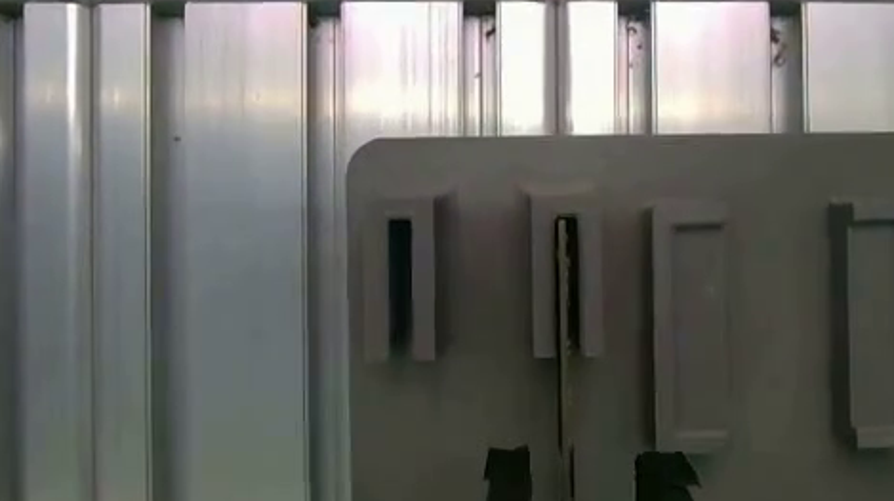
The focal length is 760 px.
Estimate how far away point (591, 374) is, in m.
0.186
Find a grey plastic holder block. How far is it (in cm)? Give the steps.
Pixel: (873, 235)
Edge pixels: (875, 201), (881, 449)
Span in pixels = sqrt((881 - 875)^2 + (449 - 201)^2) = 248 px
Actual span ≈ 5.8 cm
Distance = focal length * actual span / span in pixels = 760 * 5.8 / 248 = 17.8 cm
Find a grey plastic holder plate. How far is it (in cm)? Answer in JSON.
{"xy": [839, 376], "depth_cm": 18.4}
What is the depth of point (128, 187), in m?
0.191
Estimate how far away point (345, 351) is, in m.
0.192
